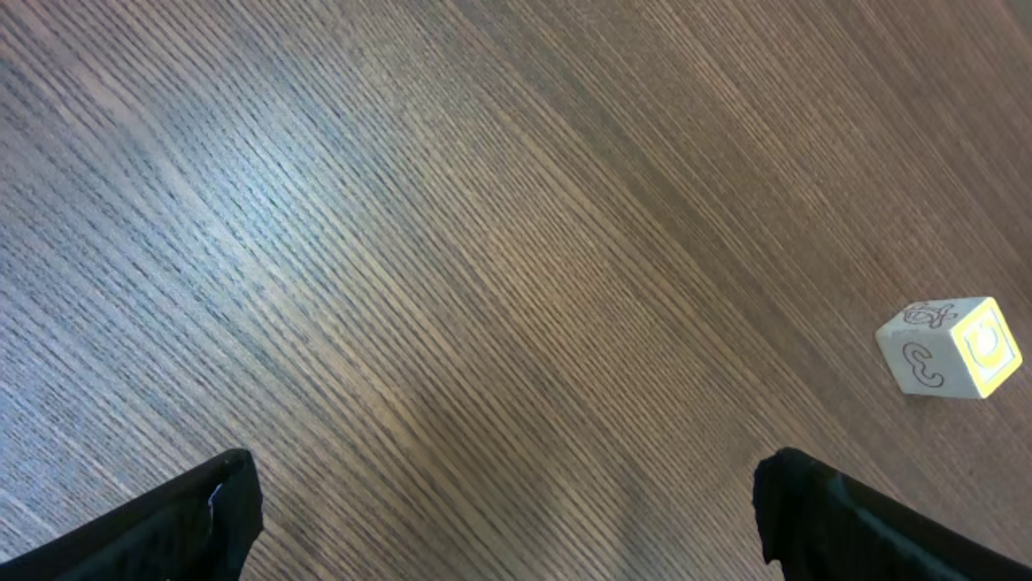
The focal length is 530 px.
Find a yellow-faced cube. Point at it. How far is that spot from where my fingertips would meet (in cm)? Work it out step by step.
Where the fingertips would meet: at (512, 477), depth ≈ 9.5 cm
Yellow-faced cube: at (950, 347), depth ≈ 20.2 cm
Forward = object depth − fingertip depth = 20.2 − 9.5 = 10.7 cm
Right of the fingertips ≈ 17.0 cm
Down from the fingertips ≈ -1.2 cm
Distance = √(forward² + right² + down²) = √(10.7² + 17.0² + (-1.2)²) = 20.1 cm
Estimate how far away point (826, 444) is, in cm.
21.7
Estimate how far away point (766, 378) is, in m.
0.21
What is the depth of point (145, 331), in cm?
14.7
